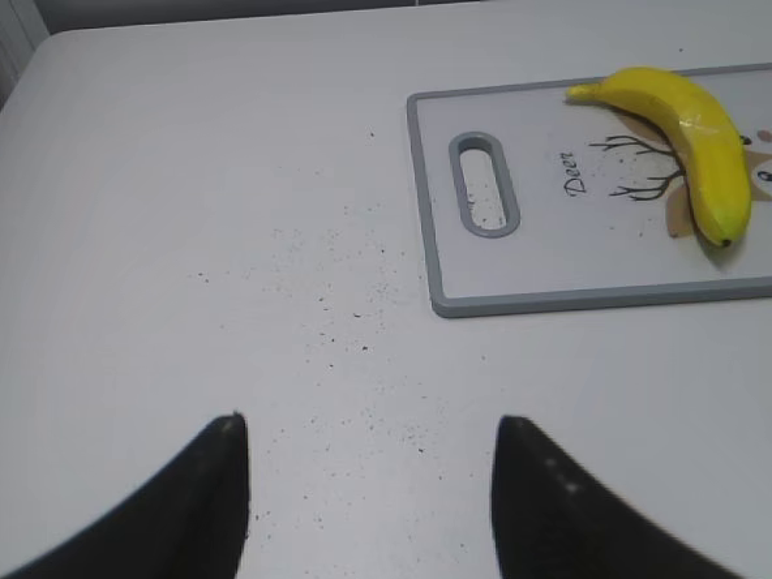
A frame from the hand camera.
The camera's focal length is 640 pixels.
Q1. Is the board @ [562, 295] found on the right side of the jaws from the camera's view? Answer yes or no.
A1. Yes

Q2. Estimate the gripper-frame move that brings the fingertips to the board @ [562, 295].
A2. Right 12.1 cm, down 6.9 cm, forward 26.1 cm

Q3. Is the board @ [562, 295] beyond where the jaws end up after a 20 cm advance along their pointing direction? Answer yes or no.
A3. Yes

